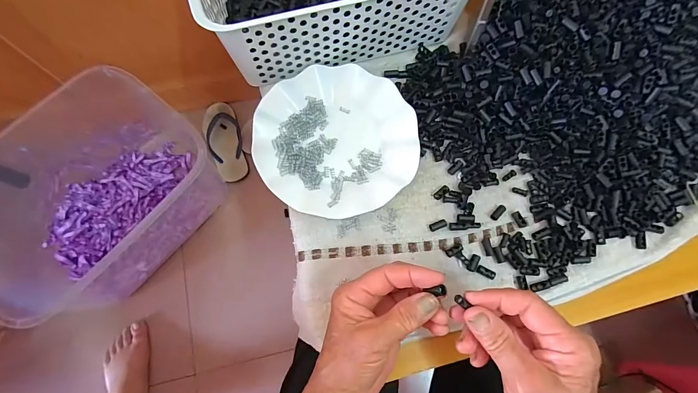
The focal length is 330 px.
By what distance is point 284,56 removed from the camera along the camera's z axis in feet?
1.220

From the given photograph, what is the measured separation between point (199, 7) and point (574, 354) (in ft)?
1.365

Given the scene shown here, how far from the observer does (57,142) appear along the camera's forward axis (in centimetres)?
79.9

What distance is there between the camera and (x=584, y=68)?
365 millimetres

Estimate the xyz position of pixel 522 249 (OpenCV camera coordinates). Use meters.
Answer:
(0.187, 0.058, 0.359)

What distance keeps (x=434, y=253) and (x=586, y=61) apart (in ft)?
0.880

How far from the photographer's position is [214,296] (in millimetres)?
838

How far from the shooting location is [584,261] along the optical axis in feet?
1.174

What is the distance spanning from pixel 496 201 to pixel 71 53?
0.876 m

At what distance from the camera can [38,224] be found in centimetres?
82.7

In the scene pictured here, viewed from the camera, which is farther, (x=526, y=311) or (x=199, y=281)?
(x=199, y=281)

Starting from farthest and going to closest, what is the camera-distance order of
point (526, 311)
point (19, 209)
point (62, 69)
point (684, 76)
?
1. point (19, 209)
2. point (62, 69)
3. point (684, 76)
4. point (526, 311)

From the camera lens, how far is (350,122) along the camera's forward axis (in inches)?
15.81

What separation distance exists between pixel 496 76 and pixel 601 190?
0.172 meters

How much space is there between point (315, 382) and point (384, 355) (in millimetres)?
61

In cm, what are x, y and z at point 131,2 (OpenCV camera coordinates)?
(-44.7, -39.9, 68.2)

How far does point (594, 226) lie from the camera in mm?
368

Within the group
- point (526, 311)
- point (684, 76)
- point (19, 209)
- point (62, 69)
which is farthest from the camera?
point (19, 209)

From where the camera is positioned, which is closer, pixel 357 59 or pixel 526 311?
pixel 526 311

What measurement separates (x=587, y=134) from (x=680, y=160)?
0.121 meters

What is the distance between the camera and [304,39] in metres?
0.353

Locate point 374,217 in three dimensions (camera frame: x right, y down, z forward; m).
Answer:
(0.028, 0.024, 0.373)

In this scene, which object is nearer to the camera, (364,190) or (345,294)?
(345,294)
